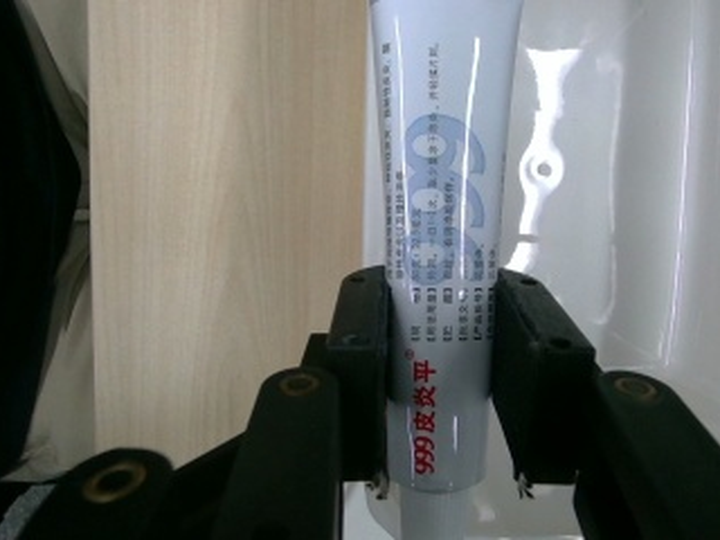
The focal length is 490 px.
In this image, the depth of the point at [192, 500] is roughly 6 cm.
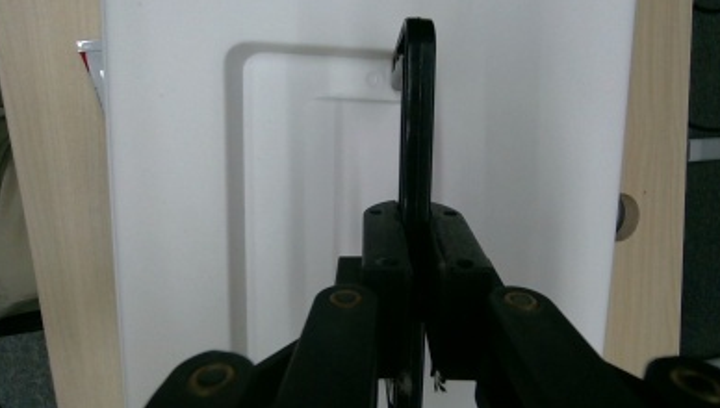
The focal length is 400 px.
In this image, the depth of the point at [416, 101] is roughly 9 cm.
